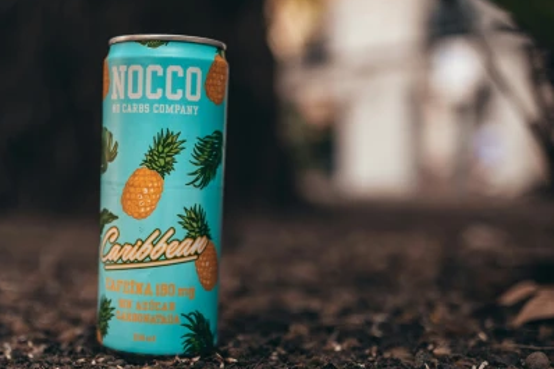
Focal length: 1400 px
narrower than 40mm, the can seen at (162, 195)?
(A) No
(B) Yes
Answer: (A) No
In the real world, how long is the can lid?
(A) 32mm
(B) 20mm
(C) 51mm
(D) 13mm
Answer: (C) 51mm
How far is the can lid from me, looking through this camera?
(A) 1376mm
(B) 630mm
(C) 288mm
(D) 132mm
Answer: (B) 630mm
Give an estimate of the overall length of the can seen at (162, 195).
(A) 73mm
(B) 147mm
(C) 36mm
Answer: (B) 147mm
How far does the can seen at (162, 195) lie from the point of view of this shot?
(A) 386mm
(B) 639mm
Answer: (B) 639mm
